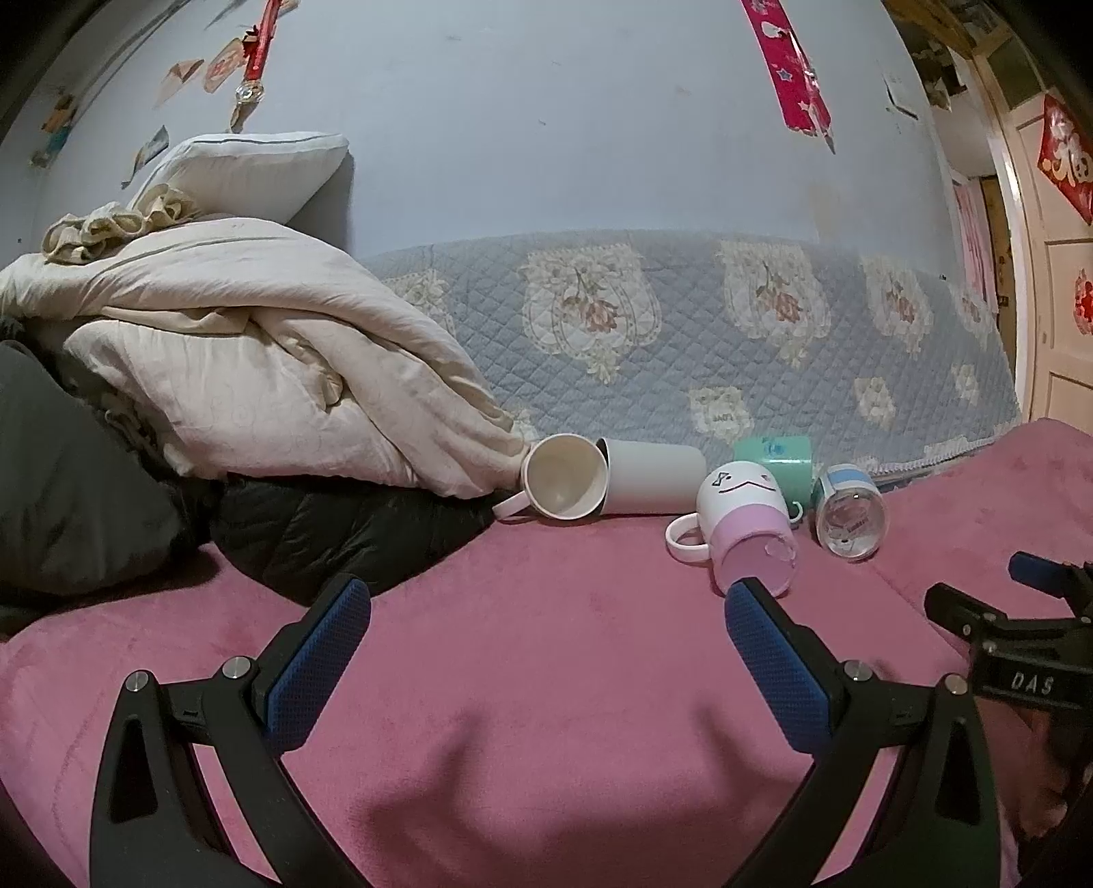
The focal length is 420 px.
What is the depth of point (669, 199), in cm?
59.0
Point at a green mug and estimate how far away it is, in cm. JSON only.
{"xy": [776, 460], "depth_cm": 39.5}
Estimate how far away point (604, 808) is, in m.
0.12
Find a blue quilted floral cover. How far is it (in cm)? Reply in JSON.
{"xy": [683, 328], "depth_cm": 54.9}
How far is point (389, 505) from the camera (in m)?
0.32
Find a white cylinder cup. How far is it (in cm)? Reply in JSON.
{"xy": [654, 475], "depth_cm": 40.7}
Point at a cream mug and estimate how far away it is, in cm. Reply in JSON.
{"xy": [567, 478], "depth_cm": 41.4}
